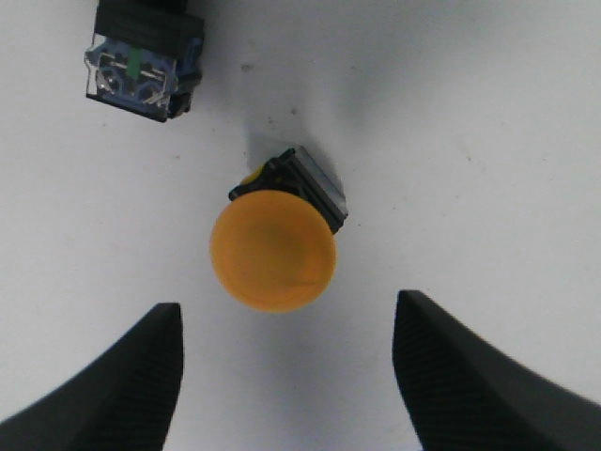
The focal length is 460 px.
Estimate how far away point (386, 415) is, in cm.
23.4
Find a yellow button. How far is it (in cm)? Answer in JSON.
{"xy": [272, 241], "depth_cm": 13.7}
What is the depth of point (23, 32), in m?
0.21
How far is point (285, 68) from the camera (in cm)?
19.8
